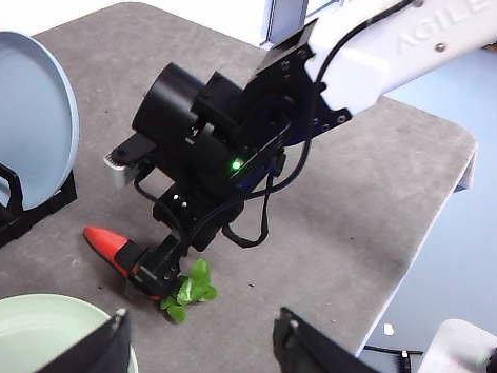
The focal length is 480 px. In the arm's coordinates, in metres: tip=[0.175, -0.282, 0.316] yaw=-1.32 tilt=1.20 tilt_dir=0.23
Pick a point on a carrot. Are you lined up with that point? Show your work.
Carrot: at (107, 244)
Going straight down, the gripper lands: below the image
Gap right in the image ≈ -0.088 m
Gap up in the image ≈ 0.292 m
Image right, in the arm's axes = (cos(yaw), sin(yaw)) = (cos(-1.32), sin(-1.32)) = (0.248, -0.969)
Image up, in the arm's axes = (-sin(yaw), cos(yaw)) = (0.969, 0.248)
Move = gap right * image right + gap up * image up = -0.088 * (0.248, -0.969) + 0.292 * (0.969, 0.248) = (0.261, 0.158) m
Target = tip + move = (0.175, -0.282) + (0.261, 0.158) = (0.436, -0.124) m
Distance to move = sqrt(0.261^2 + 0.158^2) = 0.305 m
Lined up (within 0.02 m)? 0.305 >= 0.02, so no
